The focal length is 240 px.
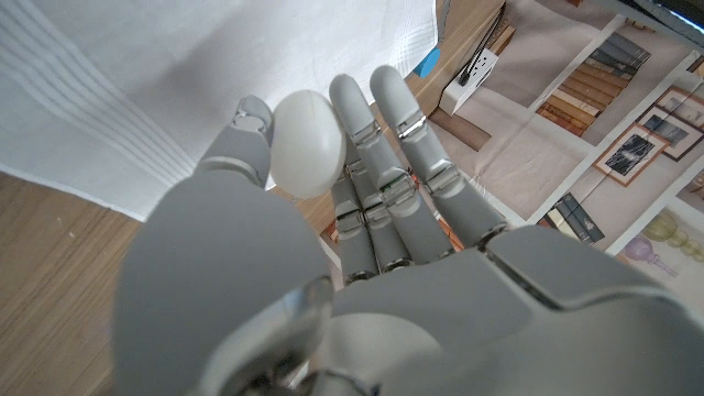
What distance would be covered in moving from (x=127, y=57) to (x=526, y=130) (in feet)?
2.350

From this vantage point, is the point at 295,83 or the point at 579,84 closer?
the point at 295,83

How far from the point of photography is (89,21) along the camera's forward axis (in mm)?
116

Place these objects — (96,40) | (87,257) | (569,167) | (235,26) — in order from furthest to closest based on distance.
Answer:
(569,167) > (87,257) > (235,26) > (96,40)

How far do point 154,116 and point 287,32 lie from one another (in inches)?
4.44

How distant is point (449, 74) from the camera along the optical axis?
0.556 meters

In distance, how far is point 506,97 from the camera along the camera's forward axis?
0.621 meters

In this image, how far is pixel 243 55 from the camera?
18.1cm

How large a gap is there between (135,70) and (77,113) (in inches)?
1.46

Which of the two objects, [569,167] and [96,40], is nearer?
[96,40]

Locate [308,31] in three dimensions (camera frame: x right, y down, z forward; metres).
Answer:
(-0.032, -0.135, 0.208)

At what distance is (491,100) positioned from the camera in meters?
0.629

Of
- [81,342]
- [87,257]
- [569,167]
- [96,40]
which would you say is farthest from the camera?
[569,167]

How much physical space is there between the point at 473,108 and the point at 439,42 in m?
0.287

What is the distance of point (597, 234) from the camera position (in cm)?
51.2

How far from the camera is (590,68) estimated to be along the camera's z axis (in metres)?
0.564

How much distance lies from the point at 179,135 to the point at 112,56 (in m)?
0.062

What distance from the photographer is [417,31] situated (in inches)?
12.39

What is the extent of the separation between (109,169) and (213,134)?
0.236 feet

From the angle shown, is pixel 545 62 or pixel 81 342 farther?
pixel 545 62

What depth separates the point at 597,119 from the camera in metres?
0.545

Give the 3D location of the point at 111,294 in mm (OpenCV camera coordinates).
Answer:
(-239, 84, 249)

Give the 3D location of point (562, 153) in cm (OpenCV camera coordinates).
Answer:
(48.8, -10.5, 55.2)
